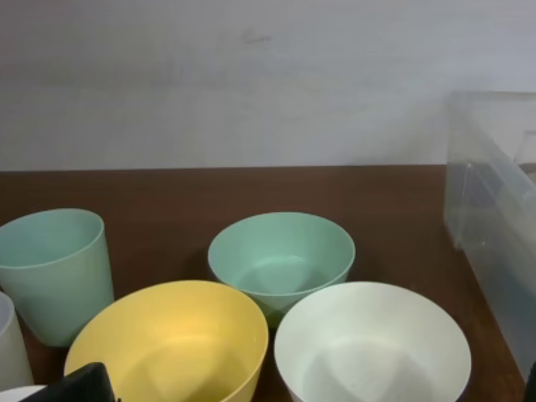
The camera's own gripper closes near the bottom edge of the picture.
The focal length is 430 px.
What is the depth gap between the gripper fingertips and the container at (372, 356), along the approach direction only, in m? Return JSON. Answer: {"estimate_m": 0.172}
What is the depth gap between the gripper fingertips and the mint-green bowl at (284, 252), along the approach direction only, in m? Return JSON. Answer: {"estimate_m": 0.293}
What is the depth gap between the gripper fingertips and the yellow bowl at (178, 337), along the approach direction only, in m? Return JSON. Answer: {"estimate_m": 0.183}
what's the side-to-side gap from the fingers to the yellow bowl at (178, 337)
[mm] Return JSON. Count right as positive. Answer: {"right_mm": -109}
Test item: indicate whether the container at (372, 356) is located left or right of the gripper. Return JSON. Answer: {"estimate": "right"}
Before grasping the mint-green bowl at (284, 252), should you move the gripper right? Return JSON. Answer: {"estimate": false}
